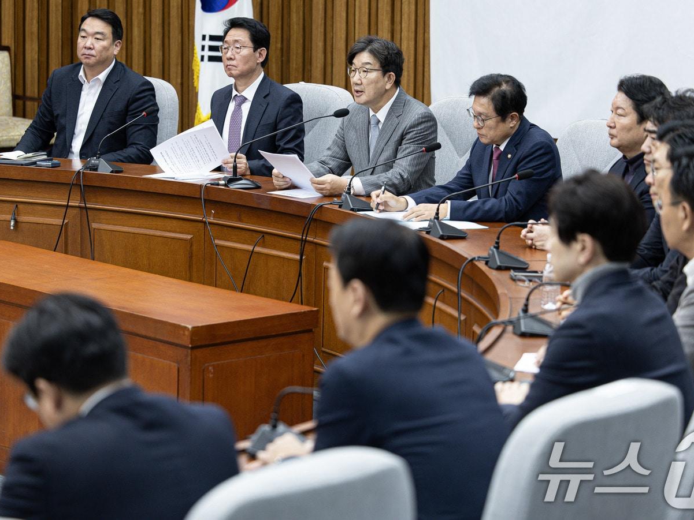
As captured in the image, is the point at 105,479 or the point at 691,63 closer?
the point at 105,479

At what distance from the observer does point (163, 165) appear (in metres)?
8.41

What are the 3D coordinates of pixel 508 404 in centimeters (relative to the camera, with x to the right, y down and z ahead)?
(28, 25, 349)

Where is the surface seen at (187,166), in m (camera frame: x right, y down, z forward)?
(-0.68, -0.40, 8.46)

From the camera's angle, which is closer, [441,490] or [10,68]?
[441,490]

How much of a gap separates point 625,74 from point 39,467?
7360 mm

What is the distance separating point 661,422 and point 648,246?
9.99 ft

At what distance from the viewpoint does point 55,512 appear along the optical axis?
241cm

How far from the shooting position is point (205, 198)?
7985 millimetres

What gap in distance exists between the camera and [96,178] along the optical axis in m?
8.42

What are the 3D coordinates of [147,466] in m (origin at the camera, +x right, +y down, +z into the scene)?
(-0.25, 0.26, 2.49)

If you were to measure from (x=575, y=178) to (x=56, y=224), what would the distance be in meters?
5.35

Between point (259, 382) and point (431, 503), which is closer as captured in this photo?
point (431, 503)

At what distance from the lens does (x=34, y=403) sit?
2.61 m

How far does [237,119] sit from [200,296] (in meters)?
3.65

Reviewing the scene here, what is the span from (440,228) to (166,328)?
53.4 inches

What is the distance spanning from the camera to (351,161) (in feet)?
29.4

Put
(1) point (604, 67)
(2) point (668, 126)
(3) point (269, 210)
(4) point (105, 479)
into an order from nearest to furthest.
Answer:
(4) point (105, 479)
(2) point (668, 126)
(3) point (269, 210)
(1) point (604, 67)

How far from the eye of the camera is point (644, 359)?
3.22 m

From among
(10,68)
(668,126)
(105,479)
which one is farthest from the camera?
(10,68)

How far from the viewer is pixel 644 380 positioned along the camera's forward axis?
2.76 metres

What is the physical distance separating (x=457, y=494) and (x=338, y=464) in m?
0.69

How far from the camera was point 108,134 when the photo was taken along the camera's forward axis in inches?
360
